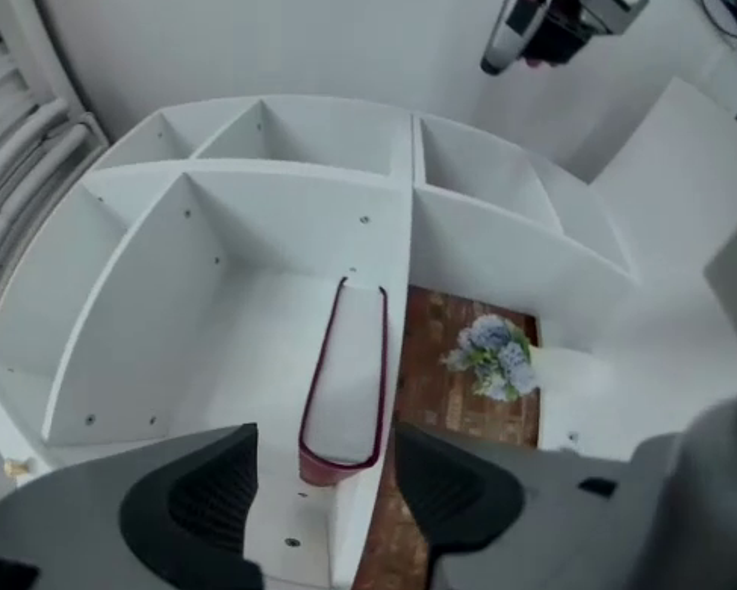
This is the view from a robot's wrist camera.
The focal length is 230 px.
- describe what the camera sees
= A gripper's two dark-padded fingers are over a white shelving unit holding a dark red book-like item, with pale blue flowers near a brown surface to the right.
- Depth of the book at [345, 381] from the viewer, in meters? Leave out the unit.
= 0.141
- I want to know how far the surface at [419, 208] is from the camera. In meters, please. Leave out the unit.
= 0.310
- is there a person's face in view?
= no, none visible
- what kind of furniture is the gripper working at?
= a white shelving unit
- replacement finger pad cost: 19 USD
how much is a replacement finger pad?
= 19 USD
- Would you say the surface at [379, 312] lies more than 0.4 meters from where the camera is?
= No.
